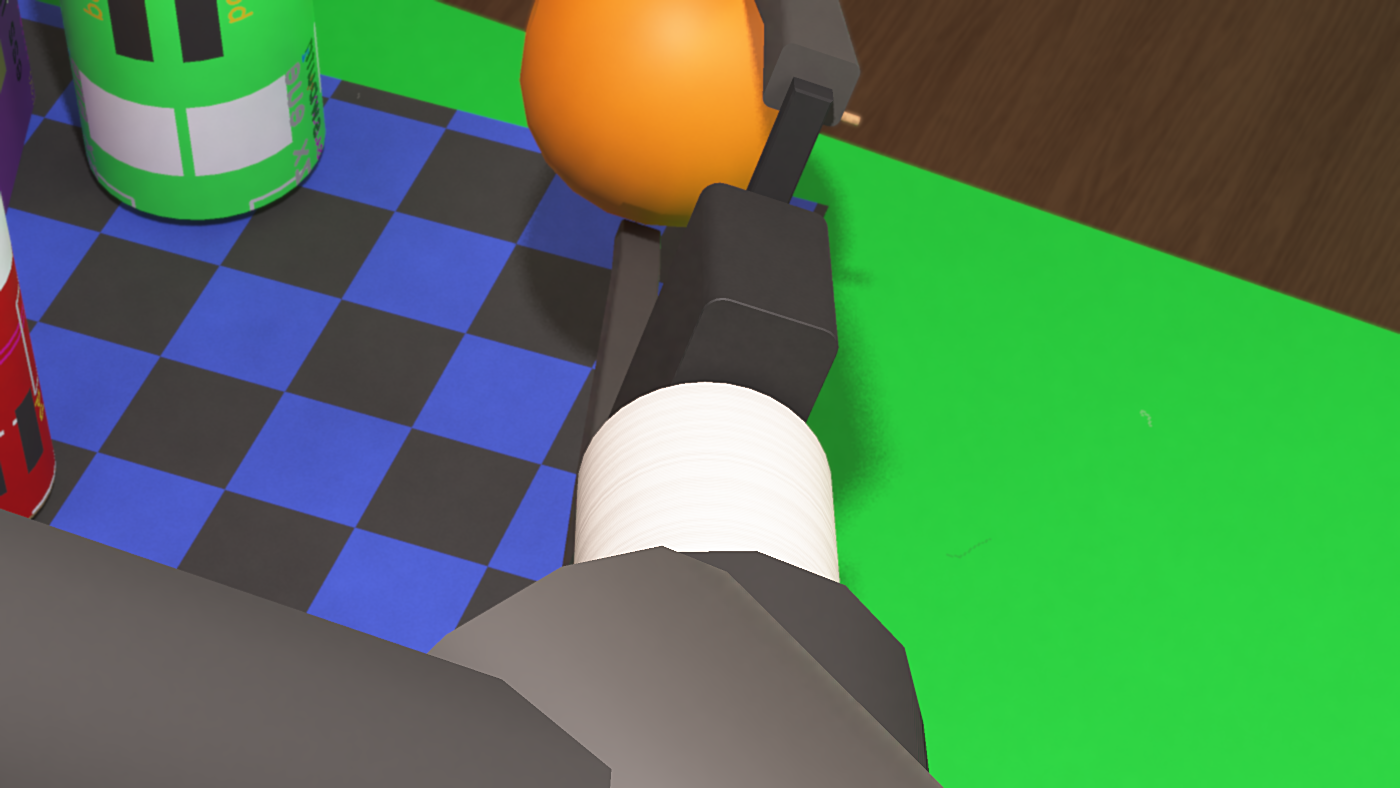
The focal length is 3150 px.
So which is further, the spot at [226, 203] or the spot at [204, 587]? Answer in JSON.
=> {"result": "spot at [226, 203]"}
What's the z-distance of the spot at [316, 454] from the camera? Answer in inches. Answer in JSON.
=> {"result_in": 33.9}
Is the spot at [21, 65] less than 20 inches out from the lens? Answer in JSON.
=> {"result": false}
